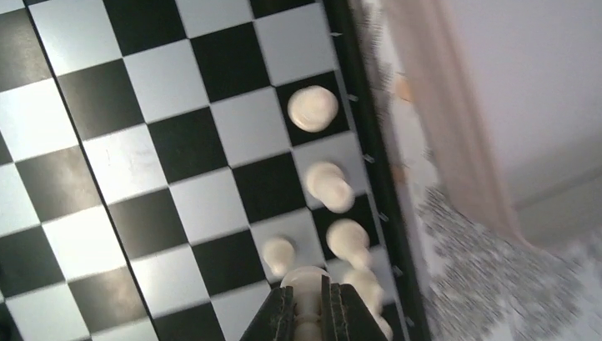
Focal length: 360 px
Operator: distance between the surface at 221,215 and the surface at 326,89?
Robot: 81 mm
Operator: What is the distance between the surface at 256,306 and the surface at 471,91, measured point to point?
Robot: 146 mm
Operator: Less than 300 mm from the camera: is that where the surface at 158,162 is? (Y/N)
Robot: Y
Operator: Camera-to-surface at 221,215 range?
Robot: 181 mm
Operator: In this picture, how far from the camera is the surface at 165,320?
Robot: 187 mm
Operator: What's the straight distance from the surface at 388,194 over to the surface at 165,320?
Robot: 134 mm
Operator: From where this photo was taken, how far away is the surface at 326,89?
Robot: 174 mm
